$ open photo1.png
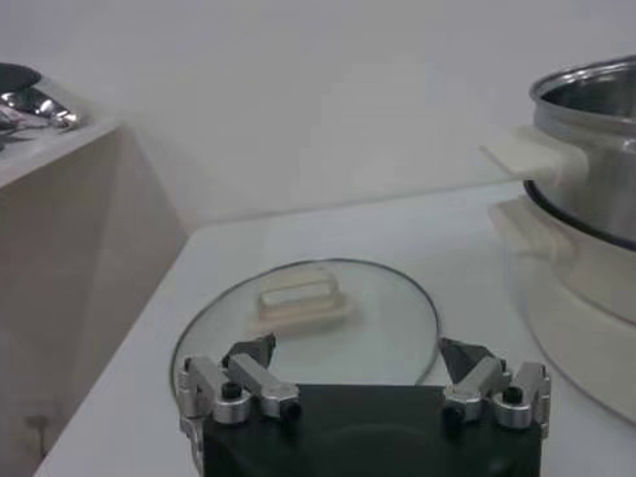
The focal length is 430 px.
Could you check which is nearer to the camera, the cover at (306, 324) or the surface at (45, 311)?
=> The cover at (306, 324)
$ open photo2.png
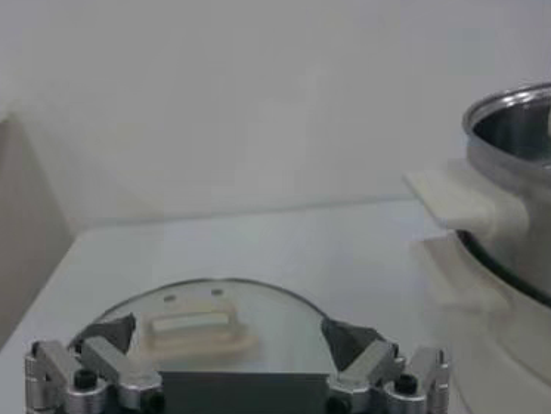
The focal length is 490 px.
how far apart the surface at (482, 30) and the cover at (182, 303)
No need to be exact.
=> About 52 cm
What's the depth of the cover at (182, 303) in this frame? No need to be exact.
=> About 44 cm
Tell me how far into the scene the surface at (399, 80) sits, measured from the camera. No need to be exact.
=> About 68 cm
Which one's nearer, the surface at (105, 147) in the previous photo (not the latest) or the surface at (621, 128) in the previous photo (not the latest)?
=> The surface at (621, 128) in the previous photo (not the latest)
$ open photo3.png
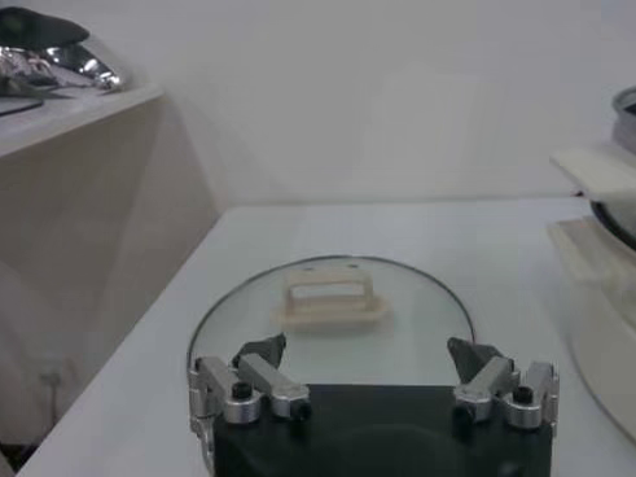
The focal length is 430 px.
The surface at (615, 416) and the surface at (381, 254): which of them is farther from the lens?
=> The surface at (381, 254)
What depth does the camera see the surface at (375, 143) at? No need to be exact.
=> About 66 cm
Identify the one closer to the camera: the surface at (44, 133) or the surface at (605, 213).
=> The surface at (605, 213)
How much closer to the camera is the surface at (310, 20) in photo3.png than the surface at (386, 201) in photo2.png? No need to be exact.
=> 15 cm
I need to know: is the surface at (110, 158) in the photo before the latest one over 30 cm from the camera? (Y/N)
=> Y
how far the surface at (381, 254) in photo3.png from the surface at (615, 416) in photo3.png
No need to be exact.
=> About 31 cm
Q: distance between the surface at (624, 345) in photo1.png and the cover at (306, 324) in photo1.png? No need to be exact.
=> About 29 cm
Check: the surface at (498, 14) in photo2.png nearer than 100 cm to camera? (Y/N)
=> Y
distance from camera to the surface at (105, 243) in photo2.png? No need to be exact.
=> About 68 cm
